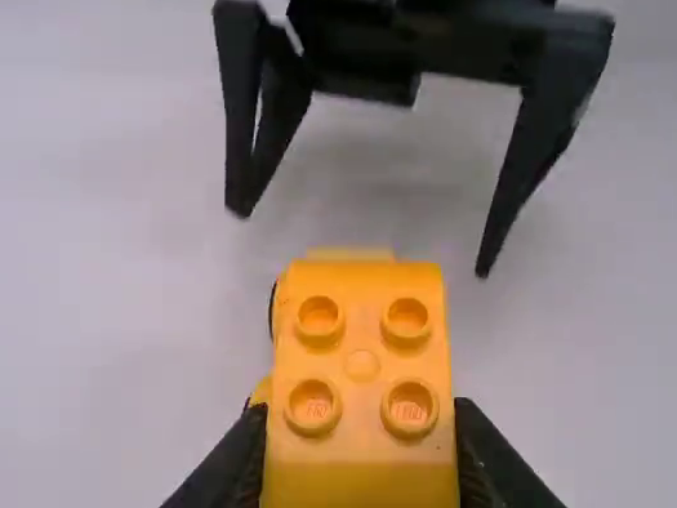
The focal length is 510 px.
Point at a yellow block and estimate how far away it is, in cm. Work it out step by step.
Location: (361, 451)
Edges: (271, 404), (451, 404)
Size in the image = 451 - 271 = 180 px
Actual size ≈ 3.1 cm
Depth = focal length × actual size / size in the image = 510 × 3.1 / 180 = 8.8 cm
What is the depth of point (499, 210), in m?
0.164
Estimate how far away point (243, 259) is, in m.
0.239
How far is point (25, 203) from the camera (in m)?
0.273
